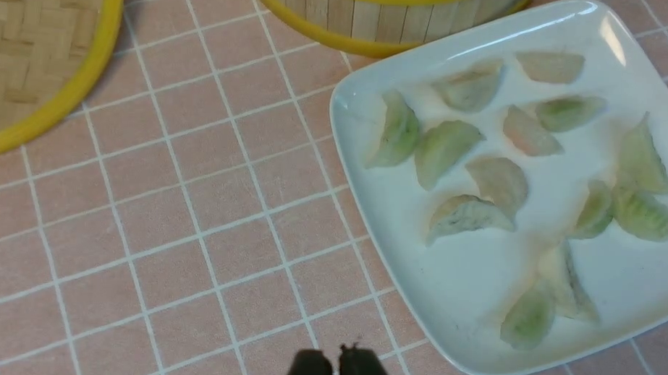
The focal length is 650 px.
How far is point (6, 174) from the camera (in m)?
0.445
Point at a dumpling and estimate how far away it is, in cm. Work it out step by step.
Position in the image: (402, 124)
Edge pixels: (389, 166), (405, 100)
Apparent span = sqrt((405 - 389)^2 + (166 - 100)^2) = 68 px
Actual span ≈ 4.5 cm
Distance = focal length * actual span / apparent span = 650 * 4.5 / 68 = 43.0 cm
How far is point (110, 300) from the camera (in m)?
0.416
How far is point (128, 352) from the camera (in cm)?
40.5
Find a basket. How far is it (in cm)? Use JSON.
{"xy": [373, 16], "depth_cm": 44.7}
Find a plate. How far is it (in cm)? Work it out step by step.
Position in the image: (459, 278)
Edge pixels: (472, 28), (615, 344)
Apparent span = sqrt((615 - 472)^2 + (344 - 28)^2) = 347 px
Actual span ≈ 23.5 cm
Distance = focal length * actual span / apparent span = 650 * 23.5 / 347 = 44.0 cm
